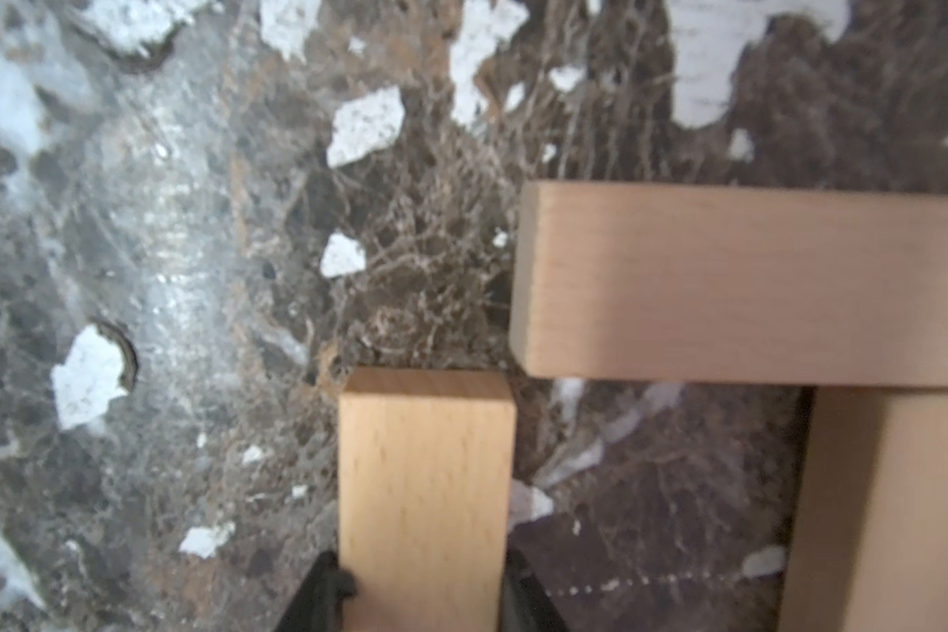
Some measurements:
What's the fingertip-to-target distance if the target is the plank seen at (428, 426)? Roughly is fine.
4 centimeters
